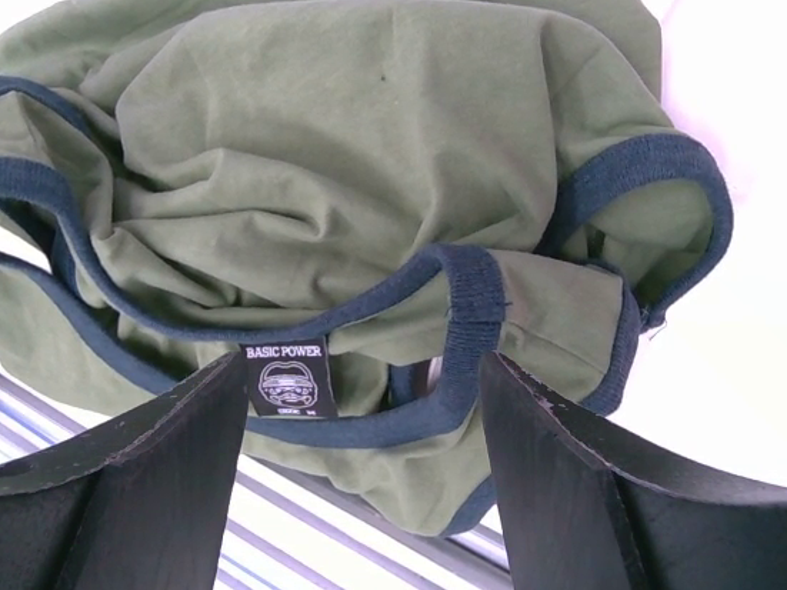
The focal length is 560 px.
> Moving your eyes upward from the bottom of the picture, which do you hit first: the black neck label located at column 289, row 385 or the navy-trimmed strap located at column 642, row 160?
the black neck label
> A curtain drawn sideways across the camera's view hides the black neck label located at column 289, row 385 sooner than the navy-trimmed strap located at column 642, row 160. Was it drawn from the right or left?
left
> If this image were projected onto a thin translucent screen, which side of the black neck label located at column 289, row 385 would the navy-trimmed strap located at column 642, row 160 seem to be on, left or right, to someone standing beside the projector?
right
